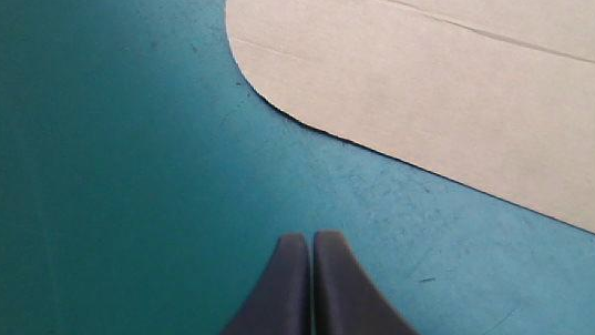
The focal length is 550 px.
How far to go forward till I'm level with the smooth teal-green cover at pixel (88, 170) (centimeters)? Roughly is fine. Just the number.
26
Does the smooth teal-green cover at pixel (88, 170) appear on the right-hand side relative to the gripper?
no
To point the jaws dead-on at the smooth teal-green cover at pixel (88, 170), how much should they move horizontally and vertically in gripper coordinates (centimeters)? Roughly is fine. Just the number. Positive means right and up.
-15, -9
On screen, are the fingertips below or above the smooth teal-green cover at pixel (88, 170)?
below
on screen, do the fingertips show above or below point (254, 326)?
above
